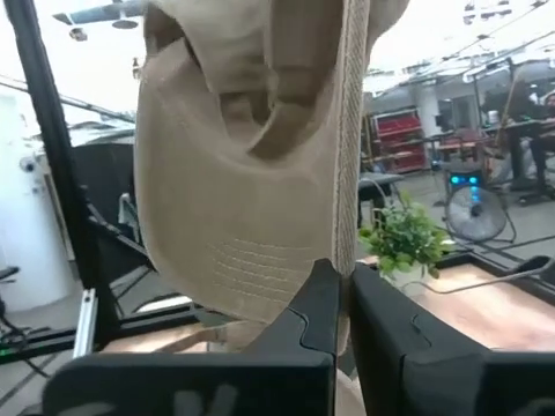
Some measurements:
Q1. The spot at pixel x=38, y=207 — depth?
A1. roughly 369.7 cm

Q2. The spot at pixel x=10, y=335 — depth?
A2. roughly 79.5 cm

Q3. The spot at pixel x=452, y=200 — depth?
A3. roughly 345.4 cm

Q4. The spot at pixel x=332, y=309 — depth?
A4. roughly 7.4 cm

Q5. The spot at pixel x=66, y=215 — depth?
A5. roughly 70.5 cm

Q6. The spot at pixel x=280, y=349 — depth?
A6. roughly 5.9 cm

